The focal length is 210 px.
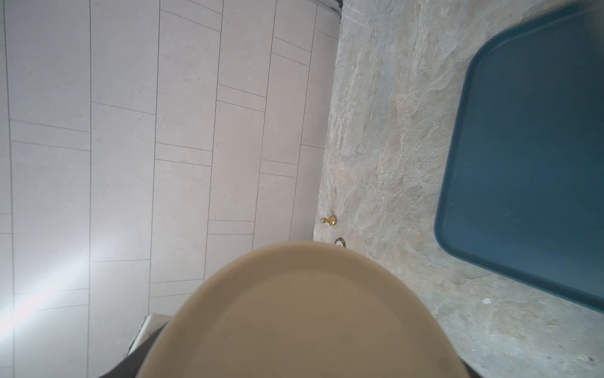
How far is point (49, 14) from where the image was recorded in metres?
0.410

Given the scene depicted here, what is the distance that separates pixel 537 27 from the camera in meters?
0.238

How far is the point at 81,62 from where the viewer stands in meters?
0.438

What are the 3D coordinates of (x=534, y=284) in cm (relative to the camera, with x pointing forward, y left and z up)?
(23.2, -26.6, -8.5)

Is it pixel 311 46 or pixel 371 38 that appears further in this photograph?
pixel 311 46

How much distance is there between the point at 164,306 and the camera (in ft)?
1.895

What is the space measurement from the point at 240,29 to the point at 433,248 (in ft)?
2.078

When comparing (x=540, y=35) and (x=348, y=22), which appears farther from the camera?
(x=348, y=22)

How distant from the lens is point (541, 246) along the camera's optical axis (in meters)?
0.228

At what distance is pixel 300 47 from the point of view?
61.0 cm

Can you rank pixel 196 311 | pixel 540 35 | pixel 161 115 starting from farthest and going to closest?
1. pixel 161 115
2. pixel 540 35
3. pixel 196 311

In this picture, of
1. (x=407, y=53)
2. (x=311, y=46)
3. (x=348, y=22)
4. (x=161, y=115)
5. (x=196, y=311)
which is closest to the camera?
(x=196, y=311)

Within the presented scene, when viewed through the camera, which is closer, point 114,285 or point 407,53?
point 407,53

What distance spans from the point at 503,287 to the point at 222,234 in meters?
0.579

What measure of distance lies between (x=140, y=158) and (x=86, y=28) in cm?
25.3

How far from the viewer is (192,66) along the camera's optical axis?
1.694 ft

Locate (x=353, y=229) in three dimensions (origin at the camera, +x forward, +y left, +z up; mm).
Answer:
(500, -143, -65)

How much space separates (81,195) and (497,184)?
754mm

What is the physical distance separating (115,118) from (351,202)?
0.567m

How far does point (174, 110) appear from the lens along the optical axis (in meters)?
0.516

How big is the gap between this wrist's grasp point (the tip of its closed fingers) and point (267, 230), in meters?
0.574

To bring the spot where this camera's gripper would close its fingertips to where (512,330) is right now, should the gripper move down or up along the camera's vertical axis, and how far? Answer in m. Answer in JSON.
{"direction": "down", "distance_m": 0.091}

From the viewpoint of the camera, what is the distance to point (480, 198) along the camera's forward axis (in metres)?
0.278

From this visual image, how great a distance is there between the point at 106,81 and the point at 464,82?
0.668 m

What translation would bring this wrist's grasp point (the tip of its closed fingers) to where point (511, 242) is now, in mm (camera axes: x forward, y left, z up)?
(155, -259, 5)

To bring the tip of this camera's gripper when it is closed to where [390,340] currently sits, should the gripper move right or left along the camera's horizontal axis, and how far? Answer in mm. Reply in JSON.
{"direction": "right", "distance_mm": 39}

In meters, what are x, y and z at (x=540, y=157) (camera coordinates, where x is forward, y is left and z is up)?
(0.232, -0.272, 0.045)
